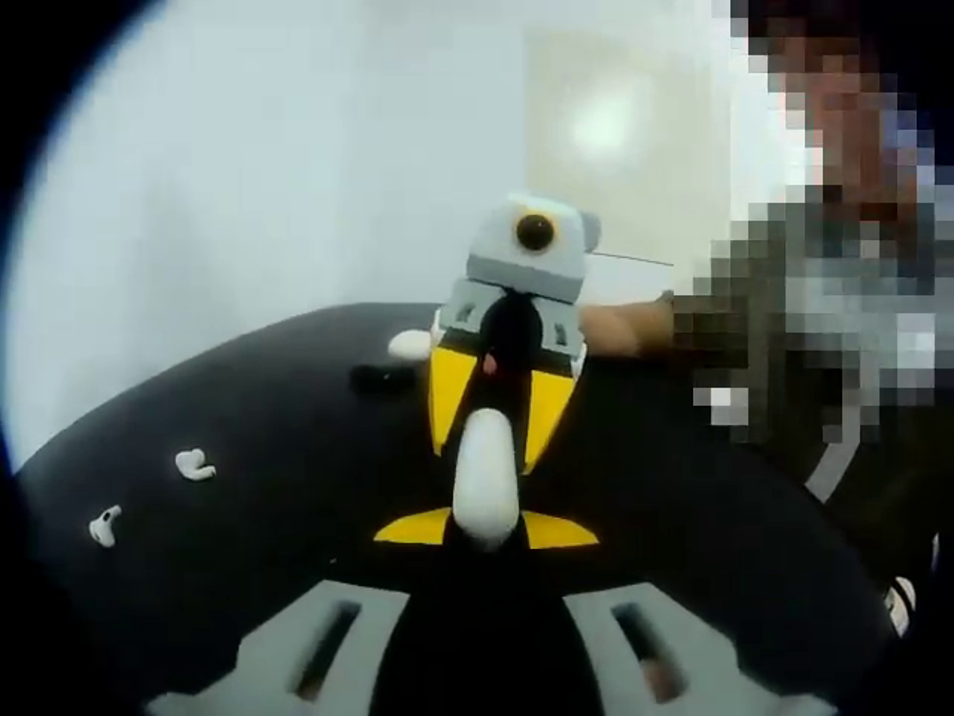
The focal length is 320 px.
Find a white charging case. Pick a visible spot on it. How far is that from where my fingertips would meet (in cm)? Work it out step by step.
Where the fingertips would meet: at (481, 489), depth: about 12.4 cm
White charging case: at (485, 473), depth: about 10.2 cm
Forward = object depth - fingertip depth = 10.2 - 12.4 = -2.2 cm
Right of the fingertips: about 0.2 cm
Down from the fingertips: about -1.5 cm
Total distance = sqrt(forward^2 + right^2 + down^2) = sqrt((-2.2)^2 + 0.2^2 + (-1.5)^2) = 2.7 cm
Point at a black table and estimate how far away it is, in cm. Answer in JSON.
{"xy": [269, 433], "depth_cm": 17.4}
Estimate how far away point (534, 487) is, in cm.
14.7
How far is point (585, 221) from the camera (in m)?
0.183
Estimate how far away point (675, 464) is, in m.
0.156
